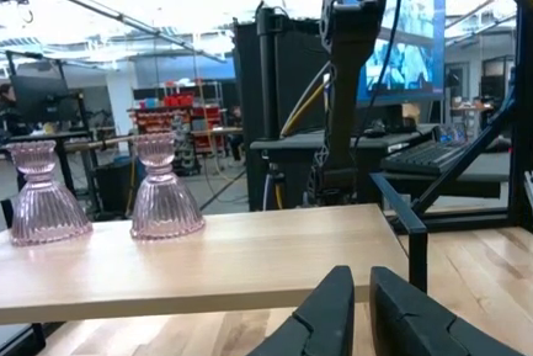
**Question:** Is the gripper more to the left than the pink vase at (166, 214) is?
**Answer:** no

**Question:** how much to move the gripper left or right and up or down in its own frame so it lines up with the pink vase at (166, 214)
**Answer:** left: 15.8 centimeters, down: 7.2 centimeters

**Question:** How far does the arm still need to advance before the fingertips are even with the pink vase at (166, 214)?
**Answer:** ~25.0 centimeters

